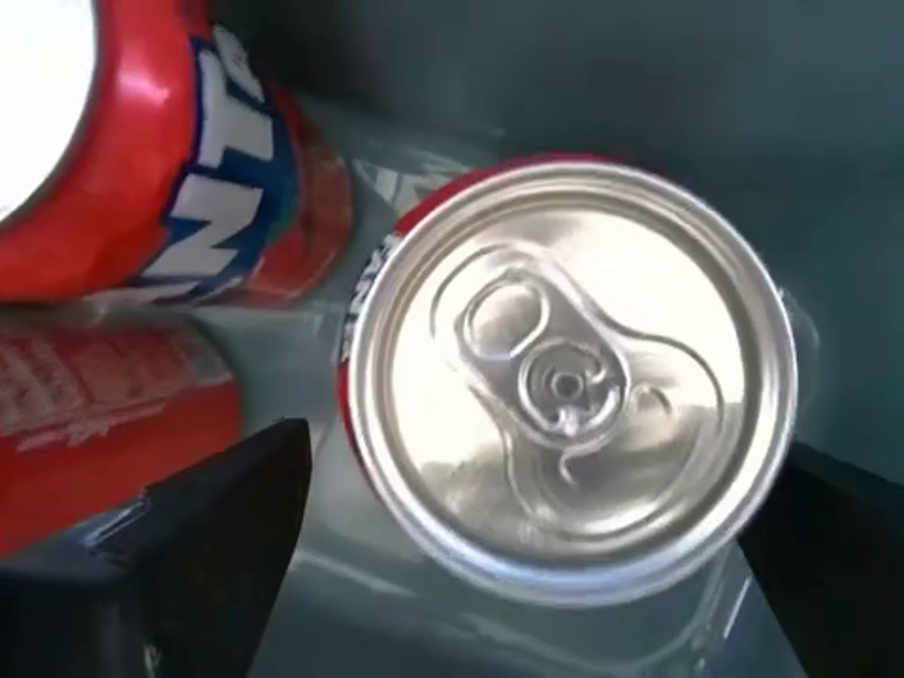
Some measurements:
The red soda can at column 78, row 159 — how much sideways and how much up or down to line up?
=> left: 5.9 cm, up: 5.1 cm
